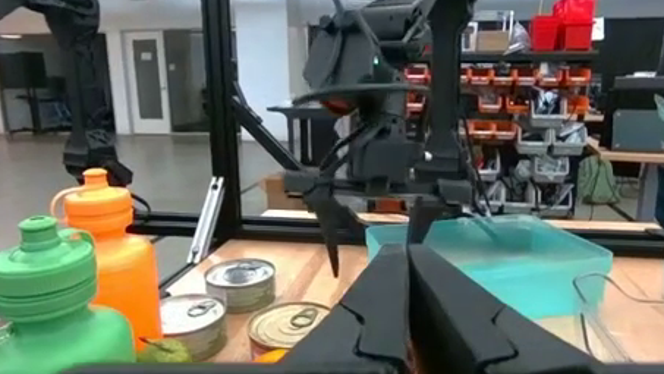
* **measured depth of the spot at pixel (x=13, y=91):** 5.2 m
* **distance from camera to the spot at pixel (x=579, y=2):** 2.0 m
* **the spot at pixel (x=346, y=354) or the spot at pixel (x=491, y=184) nearer camera:** the spot at pixel (x=346, y=354)
* **the spot at pixel (x=613, y=94) distance to camera:** 2.0 m
* **viewer distance to the spot at pixel (x=488, y=101):** 2.2 m
* **depth at the spot at pixel (x=8, y=204):** 3.9 m
* **the spot at pixel (x=613, y=94) to the spot at pixel (x=346, y=354) straight line:** 2.4 m
